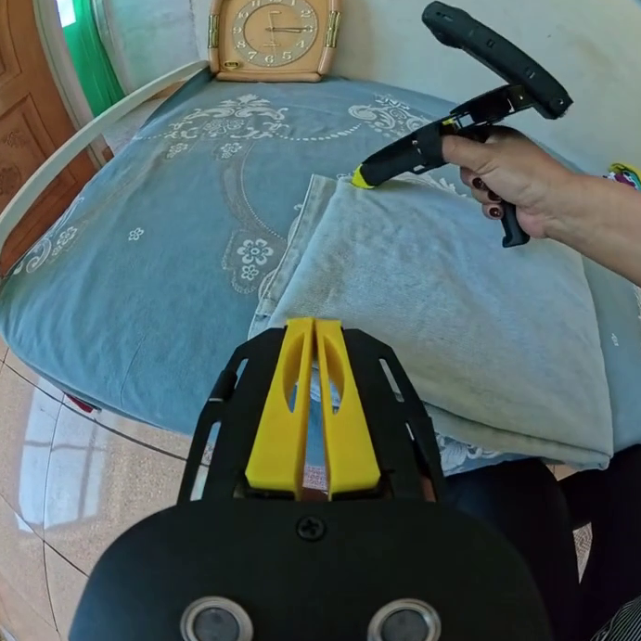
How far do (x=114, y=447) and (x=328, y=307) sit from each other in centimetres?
110.9

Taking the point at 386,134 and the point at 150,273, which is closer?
the point at 150,273

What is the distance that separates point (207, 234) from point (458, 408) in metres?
0.394

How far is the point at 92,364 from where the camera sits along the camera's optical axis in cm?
26.1

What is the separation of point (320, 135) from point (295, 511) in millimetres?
674

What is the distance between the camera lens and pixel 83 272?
0.317 metres

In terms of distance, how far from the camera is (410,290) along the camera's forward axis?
26.1cm

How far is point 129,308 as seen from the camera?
29.6 cm

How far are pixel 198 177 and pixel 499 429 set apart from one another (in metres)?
0.604

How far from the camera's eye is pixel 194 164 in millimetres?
455

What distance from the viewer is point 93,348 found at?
267mm

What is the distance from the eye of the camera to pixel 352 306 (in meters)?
0.245

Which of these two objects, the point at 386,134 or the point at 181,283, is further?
the point at 386,134

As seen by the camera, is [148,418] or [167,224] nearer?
[148,418]

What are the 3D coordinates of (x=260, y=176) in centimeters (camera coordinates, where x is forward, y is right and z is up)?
(43.8, -10.9, 26.8)

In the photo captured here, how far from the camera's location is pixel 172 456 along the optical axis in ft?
2.569

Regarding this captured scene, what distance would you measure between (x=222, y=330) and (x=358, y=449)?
0.853 ft

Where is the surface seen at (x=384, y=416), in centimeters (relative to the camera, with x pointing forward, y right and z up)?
(7.7, 2.0, -3.0)

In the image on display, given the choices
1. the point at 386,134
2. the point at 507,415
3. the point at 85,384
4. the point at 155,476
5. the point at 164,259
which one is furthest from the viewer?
the point at 155,476

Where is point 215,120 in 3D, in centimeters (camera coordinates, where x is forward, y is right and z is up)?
(56.1, -28.0, 55.3)

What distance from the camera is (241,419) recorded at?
0.074m

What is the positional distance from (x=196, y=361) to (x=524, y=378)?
1.191ft

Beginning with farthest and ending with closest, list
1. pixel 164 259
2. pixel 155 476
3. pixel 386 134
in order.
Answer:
pixel 155 476, pixel 386 134, pixel 164 259
